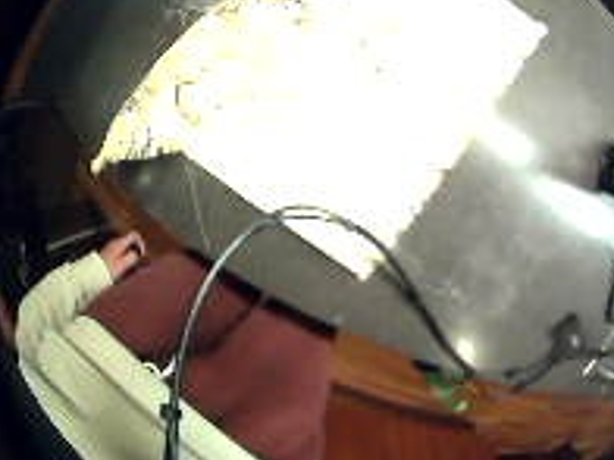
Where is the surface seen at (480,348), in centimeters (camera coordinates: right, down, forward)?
(20.9, 16.2, 25.4)

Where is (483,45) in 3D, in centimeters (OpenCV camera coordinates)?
(17.2, -20.1, 17.7)

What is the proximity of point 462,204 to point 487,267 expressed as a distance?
80 mm

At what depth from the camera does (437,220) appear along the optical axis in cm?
23.5

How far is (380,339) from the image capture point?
285mm

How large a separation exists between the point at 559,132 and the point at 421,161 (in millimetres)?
180

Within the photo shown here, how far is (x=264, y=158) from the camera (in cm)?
26.4

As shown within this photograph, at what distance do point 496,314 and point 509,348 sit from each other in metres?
0.070

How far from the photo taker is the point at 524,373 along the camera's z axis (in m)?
0.247

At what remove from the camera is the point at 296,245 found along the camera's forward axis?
0.929 ft

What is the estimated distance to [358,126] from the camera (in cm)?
23.2

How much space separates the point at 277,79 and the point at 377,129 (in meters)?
0.120

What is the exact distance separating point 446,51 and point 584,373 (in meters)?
0.592

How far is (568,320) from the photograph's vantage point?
8.08 inches

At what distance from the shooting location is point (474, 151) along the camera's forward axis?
211 mm

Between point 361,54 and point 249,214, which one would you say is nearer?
point 361,54

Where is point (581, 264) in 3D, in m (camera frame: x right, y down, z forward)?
(0.341, 0.055, 0.192)

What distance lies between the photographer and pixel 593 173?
165 millimetres

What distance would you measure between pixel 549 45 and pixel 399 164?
263 millimetres
